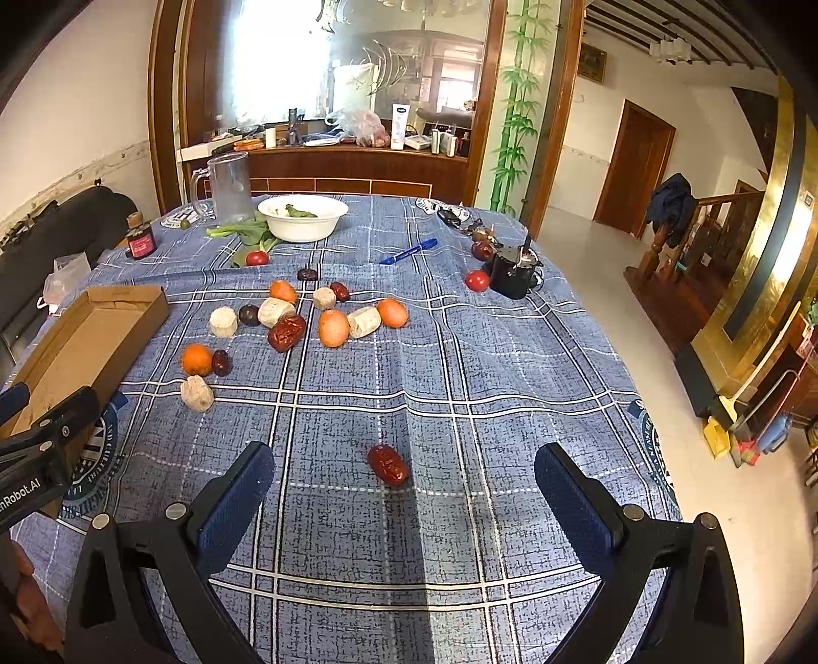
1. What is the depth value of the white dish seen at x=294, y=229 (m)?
0.44
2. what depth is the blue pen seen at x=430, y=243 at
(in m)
0.50
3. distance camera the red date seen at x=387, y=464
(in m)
0.21
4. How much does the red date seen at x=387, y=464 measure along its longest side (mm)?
33
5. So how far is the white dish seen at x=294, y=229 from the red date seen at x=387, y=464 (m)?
0.39
